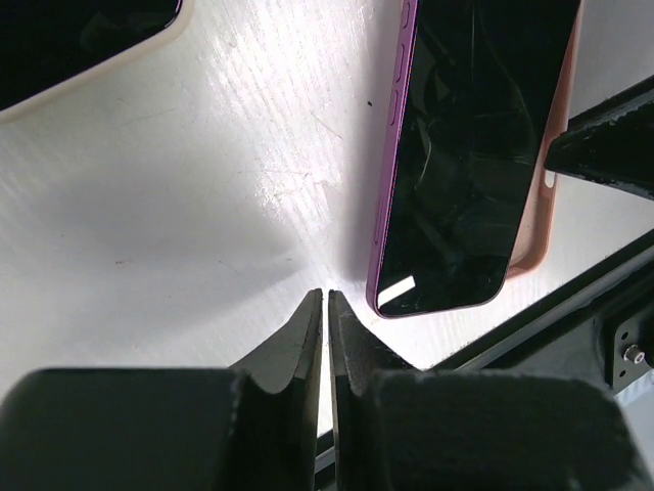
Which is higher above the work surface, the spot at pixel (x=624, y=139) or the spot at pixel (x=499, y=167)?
the spot at pixel (x=624, y=139)

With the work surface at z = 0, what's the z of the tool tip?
approx. 22 mm

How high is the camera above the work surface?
approx. 142 mm

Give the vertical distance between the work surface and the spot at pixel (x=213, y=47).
approx. 0 mm

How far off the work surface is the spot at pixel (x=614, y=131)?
approx. 41 mm

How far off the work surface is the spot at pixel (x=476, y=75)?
approx. 15 mm

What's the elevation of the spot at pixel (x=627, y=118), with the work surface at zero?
approx. 43 mm

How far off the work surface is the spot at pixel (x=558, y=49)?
approx. 18 mm

